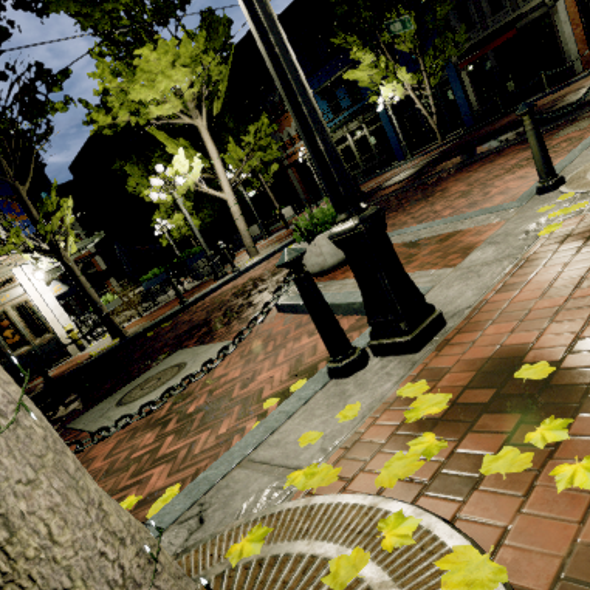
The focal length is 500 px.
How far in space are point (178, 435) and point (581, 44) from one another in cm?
2720

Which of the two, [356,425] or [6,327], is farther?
[6,327]

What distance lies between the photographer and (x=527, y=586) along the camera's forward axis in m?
1.20

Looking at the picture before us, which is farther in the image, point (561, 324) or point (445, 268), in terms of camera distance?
point (445, 268)

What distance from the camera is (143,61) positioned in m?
13.7

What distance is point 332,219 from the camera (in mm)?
6805

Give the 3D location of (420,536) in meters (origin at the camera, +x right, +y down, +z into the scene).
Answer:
(0.41, 0.79, 1.51)

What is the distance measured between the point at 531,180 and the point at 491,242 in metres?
3.07

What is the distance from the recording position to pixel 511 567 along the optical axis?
1.27 m

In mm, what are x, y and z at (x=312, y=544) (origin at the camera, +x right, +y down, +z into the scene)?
(64, 933, 1732)

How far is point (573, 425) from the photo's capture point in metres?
1.70

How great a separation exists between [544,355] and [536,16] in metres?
27.9

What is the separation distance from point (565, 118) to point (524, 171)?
15.4 ft

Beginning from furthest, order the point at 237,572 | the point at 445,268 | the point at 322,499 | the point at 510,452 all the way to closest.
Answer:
the point at 445,268 > the point at 322,499 > the point at 237,572 > the point at 510,452

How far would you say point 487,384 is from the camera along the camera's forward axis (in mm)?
2261

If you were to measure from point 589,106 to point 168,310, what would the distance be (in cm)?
1180

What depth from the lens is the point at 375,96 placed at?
2861 centimetres

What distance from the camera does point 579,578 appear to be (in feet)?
3.79

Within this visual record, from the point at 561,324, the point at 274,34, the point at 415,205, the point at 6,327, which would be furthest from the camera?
the point at 6,327

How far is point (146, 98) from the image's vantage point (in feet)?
48.2

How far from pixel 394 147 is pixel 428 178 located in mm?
19562

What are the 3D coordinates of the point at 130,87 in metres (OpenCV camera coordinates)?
(-4.30, -5.34, 14.24)
